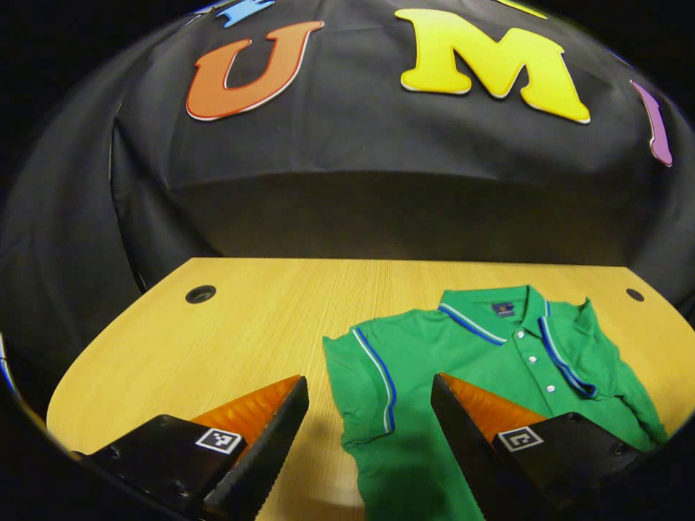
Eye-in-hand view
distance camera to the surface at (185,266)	15.6 in
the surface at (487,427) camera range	2.4 in
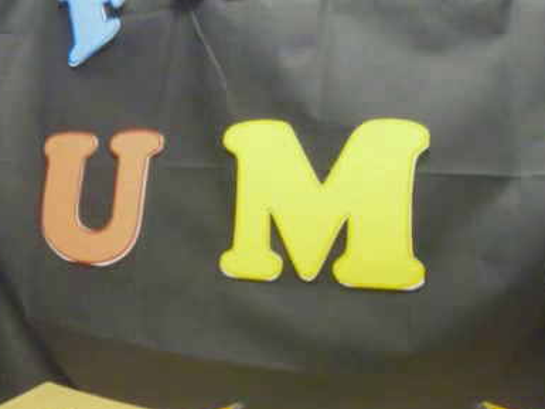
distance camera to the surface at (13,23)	40.8 in
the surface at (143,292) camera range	32.3 in
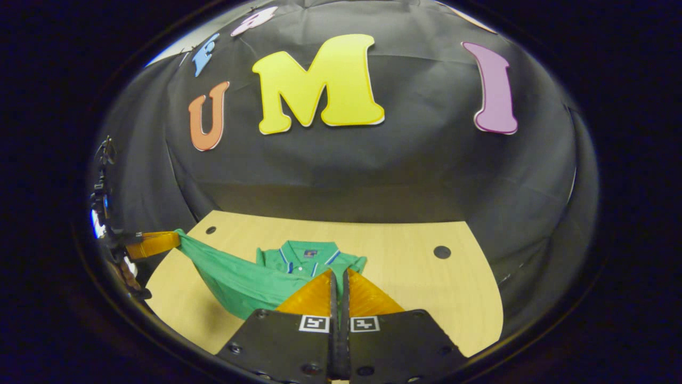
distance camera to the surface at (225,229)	21.5 in
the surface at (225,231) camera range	21.2 in
